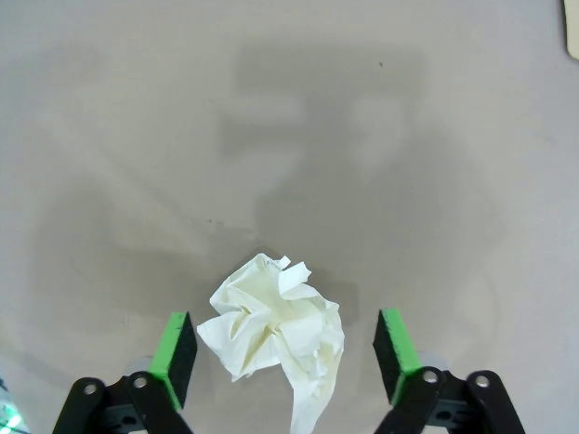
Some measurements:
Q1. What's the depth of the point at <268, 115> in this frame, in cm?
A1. about 13.5 cm

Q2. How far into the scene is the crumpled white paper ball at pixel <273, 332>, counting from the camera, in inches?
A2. about 5.0 in

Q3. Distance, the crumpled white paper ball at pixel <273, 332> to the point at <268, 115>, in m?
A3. about 0.088 m

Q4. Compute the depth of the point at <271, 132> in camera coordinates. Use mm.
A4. about 137 mm

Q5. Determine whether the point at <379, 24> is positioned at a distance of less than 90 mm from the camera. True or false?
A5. false

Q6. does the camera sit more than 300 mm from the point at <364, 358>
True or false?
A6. false

